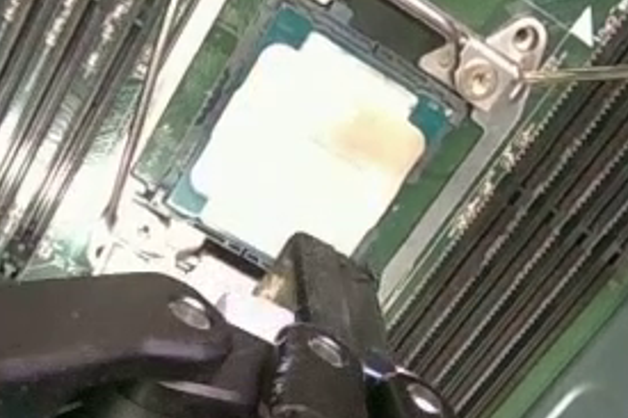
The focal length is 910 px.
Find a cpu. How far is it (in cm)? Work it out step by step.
Position in the image: (316, 140)
Opposite edges: (251, 246), (367, 65)
Size in the image = sqrt((367 - 251)**2 + (246 - 65)**2) = 215 px
Physical size ~ 4.9 cm
Depth = focal length * physical size / size in the image = 910 * 4.9 / 215 = 20.7 cm
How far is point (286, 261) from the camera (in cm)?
16.1
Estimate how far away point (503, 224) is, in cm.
22.0
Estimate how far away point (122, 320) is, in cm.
10.5
